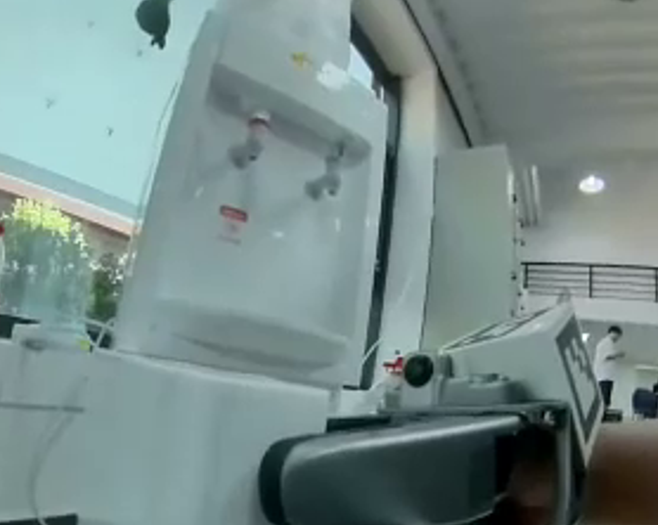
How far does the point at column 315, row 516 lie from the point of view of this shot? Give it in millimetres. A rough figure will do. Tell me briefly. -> The z-distance from the camera to the point at column 315, row 516 is 73 millimeters.
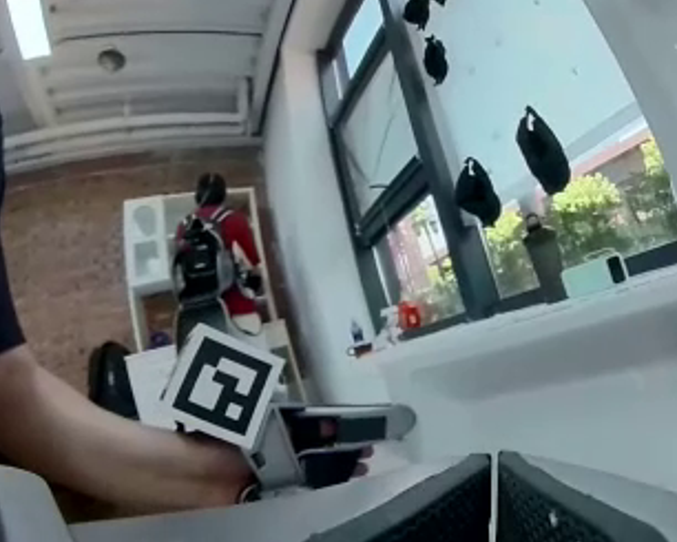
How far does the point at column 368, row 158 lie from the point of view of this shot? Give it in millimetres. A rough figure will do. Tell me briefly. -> The z-distance from the camera to the point at column 368, row 158 is 1885 millimeters.
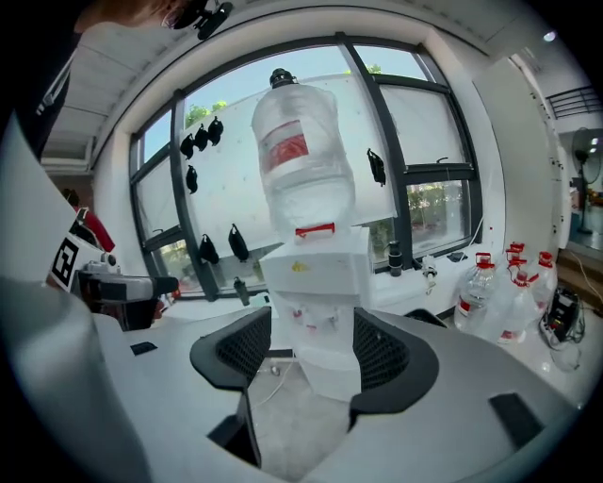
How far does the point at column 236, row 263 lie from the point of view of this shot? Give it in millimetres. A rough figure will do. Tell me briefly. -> The z-distance from the camera to the point at column 236, row 263 is 1115 millimeters.
